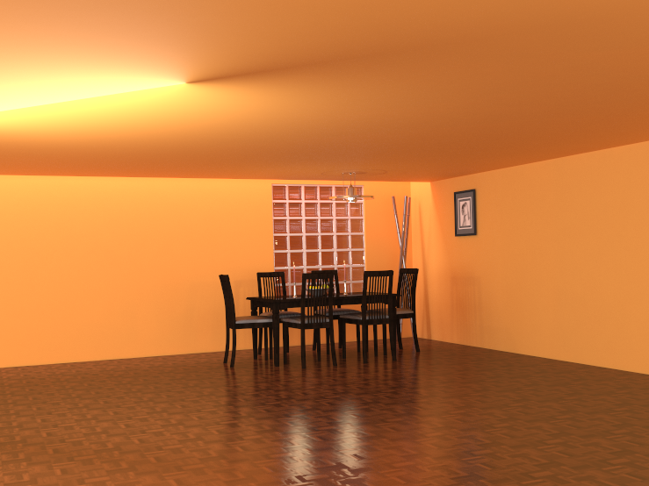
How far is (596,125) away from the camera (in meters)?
4.93

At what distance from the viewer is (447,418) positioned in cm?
438

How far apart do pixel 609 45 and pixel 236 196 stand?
538cm

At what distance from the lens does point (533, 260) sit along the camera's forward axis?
22.6 ft

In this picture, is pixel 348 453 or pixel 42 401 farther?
pixel 42 401

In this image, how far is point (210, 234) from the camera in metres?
7.89

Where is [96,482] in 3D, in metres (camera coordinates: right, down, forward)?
(-0.97, 1.01, 3.27)

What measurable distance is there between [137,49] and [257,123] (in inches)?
65.1

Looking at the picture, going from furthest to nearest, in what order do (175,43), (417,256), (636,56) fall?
(417,256), (636,56), (175,43)

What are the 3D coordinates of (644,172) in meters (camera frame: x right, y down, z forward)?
(2.35, -0.52, 5.75)

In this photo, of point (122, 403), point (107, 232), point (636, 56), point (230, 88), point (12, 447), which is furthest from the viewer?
point (107, 232)

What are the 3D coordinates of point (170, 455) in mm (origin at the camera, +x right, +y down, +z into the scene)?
(-732, 1015, 3682)

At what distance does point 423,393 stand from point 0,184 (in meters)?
4.38

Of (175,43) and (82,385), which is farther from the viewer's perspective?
(82,385)

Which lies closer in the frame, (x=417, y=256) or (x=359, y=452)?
(x=359, y=452)

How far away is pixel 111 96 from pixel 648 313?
413 centimetres

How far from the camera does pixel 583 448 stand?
11.9 ft

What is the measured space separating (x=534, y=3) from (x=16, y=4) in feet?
5.26

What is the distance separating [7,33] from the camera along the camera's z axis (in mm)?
2658

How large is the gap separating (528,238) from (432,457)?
3824mm

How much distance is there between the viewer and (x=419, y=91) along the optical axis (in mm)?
3780

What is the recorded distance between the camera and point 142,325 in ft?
24.9

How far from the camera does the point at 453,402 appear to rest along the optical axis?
4845 millimetres
